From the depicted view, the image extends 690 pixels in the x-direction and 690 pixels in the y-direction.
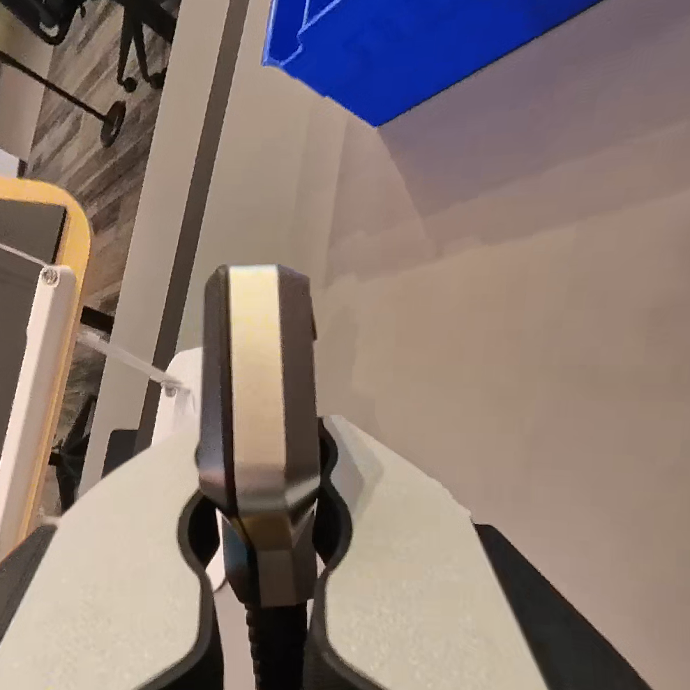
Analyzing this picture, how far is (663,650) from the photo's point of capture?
0.23m

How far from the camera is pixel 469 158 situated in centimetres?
40.5

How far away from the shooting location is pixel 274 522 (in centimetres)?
8.2

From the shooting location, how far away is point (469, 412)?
33.4 cm

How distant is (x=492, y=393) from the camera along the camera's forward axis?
329 mm

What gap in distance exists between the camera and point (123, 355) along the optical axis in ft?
1.54

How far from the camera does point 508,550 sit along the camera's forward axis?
0.09m

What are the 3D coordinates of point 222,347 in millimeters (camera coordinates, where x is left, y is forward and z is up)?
(19, 85, -1)

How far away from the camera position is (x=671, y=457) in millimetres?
261

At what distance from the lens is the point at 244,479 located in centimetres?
7.7
